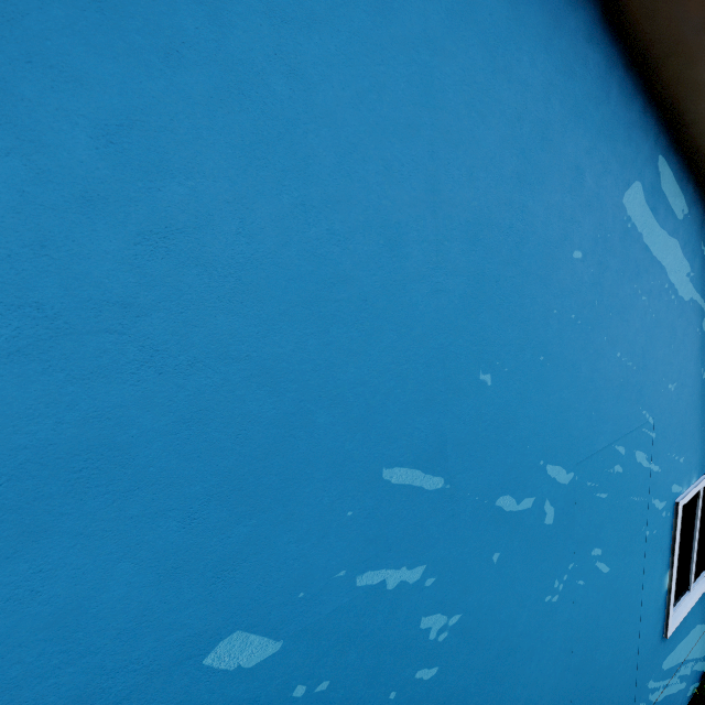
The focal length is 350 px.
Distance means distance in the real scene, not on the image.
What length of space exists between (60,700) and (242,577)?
19.4 inches

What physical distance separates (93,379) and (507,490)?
179 centimetres

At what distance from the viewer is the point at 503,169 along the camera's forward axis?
1478 mm

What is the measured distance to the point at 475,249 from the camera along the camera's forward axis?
4.76 ft

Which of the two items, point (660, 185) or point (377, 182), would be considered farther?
point (660, 185)

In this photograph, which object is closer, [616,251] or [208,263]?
[208,263]

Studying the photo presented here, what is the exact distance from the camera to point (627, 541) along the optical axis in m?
2.57

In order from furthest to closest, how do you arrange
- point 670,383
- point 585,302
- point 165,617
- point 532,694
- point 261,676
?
point 670,383
point 532,694
point 585,302
point 261,676
point 165,617

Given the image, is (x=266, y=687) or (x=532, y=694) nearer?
(x=266, y=687)

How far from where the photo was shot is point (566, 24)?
5.12 ft

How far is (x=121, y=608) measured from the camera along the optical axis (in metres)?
0.96

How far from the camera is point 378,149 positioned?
117 centimetres

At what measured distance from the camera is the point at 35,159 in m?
0.77

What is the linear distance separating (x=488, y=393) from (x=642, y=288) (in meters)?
1.47

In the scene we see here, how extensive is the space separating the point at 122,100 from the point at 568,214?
1.85 metres

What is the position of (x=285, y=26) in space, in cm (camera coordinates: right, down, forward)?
(-19, -91, 98)

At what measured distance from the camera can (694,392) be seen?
287 centimetres

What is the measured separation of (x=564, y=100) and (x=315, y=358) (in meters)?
1.67

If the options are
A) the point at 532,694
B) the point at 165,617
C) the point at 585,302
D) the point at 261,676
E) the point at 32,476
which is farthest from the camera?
the point at 532,694

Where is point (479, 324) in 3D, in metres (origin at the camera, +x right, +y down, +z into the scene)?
(0.55, -0.12, 1.52)

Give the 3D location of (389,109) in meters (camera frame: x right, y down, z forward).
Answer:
(0.12, -0.81, 1.18)

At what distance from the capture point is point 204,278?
959 mm

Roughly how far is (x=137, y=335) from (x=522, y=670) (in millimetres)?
2703
